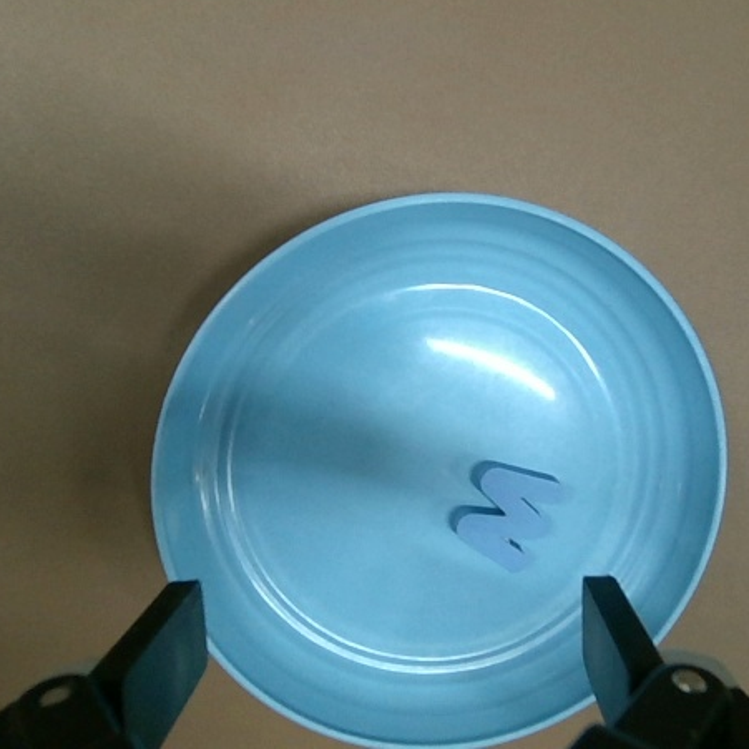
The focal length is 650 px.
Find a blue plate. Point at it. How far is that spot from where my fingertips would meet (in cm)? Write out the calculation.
Where the fingertips would meet: pixel (395, 587), depth ~ 16.4 cm
Blue plate: pixel (445, 412), depth ~ 23.3 cm
Ahead = object depth - fingertip depth = 23.3 - 16.4 = 6.9 cm
Right of the fingertips ~ 1.4 cm
Down from the fingertips ~ -3.8 cm
Total distance = sqrt(ahead**2 + right**2 + down**2) = sqrt(6.9**2 + 1.4**2 + (-3.8)**2) = 8.0 cm
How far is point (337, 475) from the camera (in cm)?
23.1
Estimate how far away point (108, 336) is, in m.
0.22
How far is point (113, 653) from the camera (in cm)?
11.6
